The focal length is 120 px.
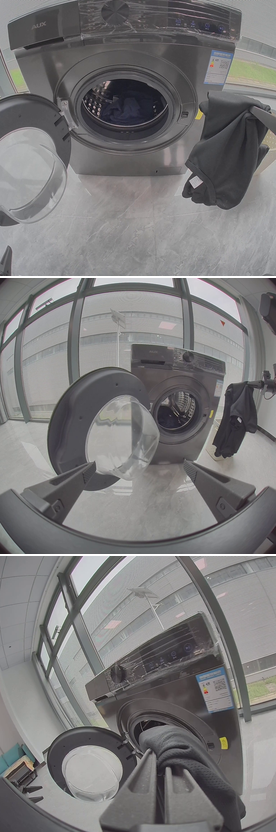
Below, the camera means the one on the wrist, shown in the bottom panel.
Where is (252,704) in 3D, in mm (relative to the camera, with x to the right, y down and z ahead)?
(1023, 111, 727)

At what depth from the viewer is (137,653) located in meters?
0.304

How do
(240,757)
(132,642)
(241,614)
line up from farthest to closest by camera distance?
(132,642), (241,614), (240,757)

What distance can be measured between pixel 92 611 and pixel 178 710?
167.3 cm

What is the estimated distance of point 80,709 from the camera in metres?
2.535

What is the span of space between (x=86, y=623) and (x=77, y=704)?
172.1 cm

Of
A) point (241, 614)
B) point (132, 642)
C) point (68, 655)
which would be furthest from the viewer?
point (68, 655)

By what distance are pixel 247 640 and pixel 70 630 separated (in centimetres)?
236.7

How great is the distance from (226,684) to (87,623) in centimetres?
181.5

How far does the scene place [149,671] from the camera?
29.2cm

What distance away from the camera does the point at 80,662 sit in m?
1.828

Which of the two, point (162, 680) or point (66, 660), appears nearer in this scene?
point (162, 680)

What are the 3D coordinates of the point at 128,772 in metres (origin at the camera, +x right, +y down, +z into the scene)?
(-0.062, 0.402, 0.534)

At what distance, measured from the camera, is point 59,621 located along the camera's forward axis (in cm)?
179.1

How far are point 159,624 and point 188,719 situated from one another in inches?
36.24

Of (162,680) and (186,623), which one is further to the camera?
(162,680)

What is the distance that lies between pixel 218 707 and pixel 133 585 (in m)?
1.298

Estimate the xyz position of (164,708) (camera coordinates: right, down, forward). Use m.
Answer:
(0.079, 0.044, 0.337)

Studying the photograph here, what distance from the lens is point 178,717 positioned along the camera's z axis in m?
0.322

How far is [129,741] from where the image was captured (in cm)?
56.3

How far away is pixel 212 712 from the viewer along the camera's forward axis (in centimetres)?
24.7

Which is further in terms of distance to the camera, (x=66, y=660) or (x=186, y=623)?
(x=66, y=660)

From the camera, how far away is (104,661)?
151.9 centimetres
